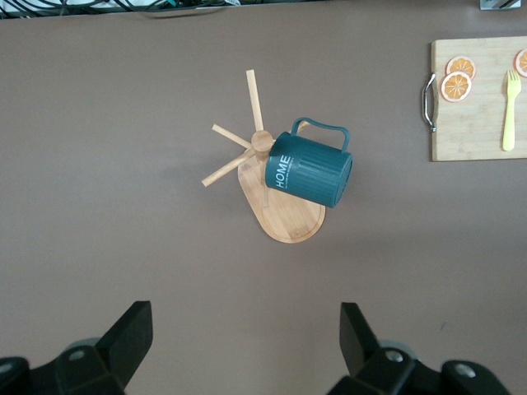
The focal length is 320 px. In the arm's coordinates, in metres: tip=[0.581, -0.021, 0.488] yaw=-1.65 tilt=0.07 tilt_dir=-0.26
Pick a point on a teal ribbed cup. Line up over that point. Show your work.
Teal ribbed cup: pixel (306, 169)
Spot straight below the gripper: (258, 226)
Offset right in the picture ≈ 0.065 m
Offset up in the picture ≈ 0.096 m
Picture right, in the arm's axes = (cos(yaw), sin(yaw)) = (cos(-1.65), sin(-1.65)) = (-0.079, -0.997)
Picture up, in the arm's axes = (-sin(yaw), cos(yaw)) = (0.997, -0.079)
Move = offset right × picture right + offset up × picture up = 0.065 × (-0.079, -0.997) + 0.096 × (0.997, -0.079) = (0.091, -0.072) m
Goal = tip + move = (0.581, -0.021) + (0.091, -0.072) = (0.672, -0.093) m
Distance to move = √(0.091² + (-0.072)²) = 0.116 m
Lined up to begin with (within 0.02 m)? 0.116 ≥ 0.02, so no
